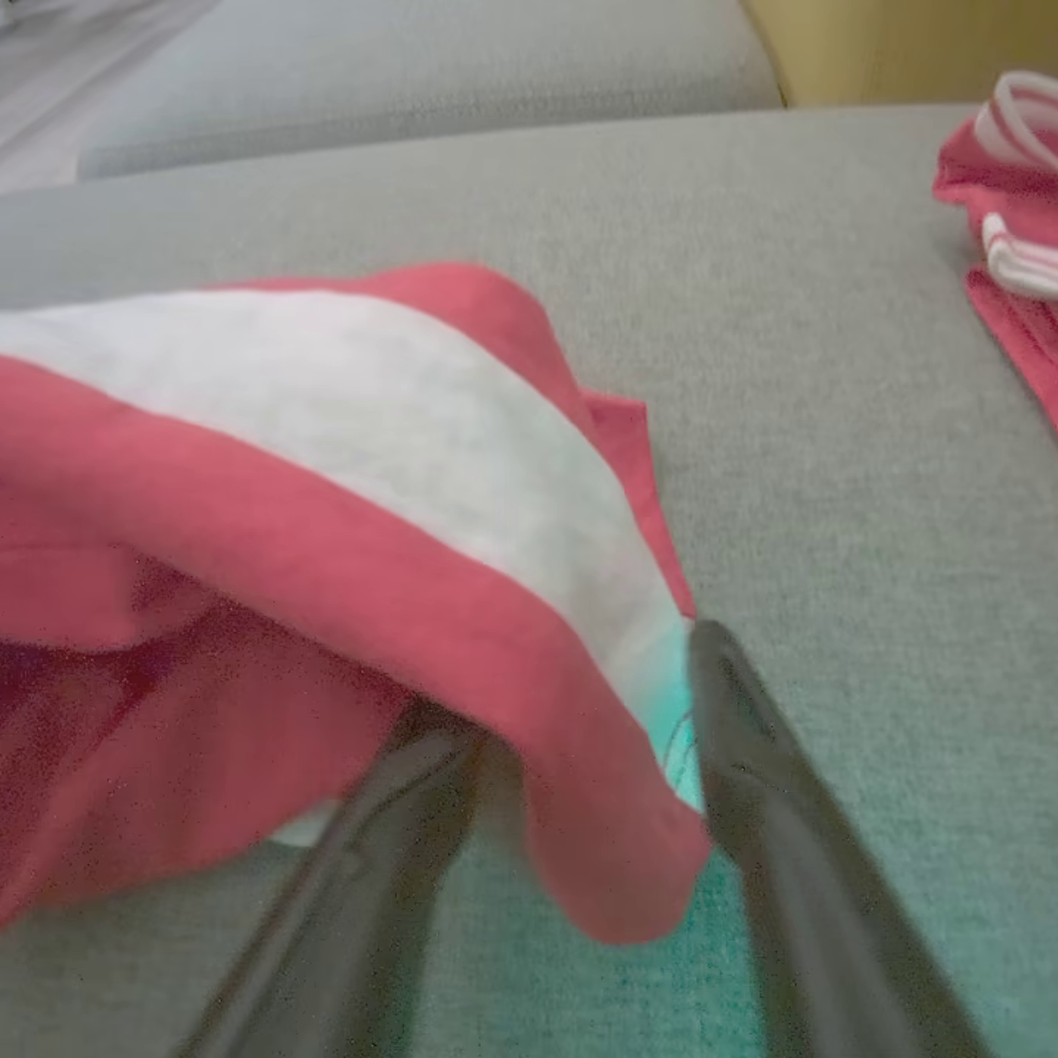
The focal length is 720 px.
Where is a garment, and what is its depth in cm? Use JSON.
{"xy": [78, 553], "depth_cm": 10.4}
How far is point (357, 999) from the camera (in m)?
0.062
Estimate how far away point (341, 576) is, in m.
0.092
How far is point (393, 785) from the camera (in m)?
0.082
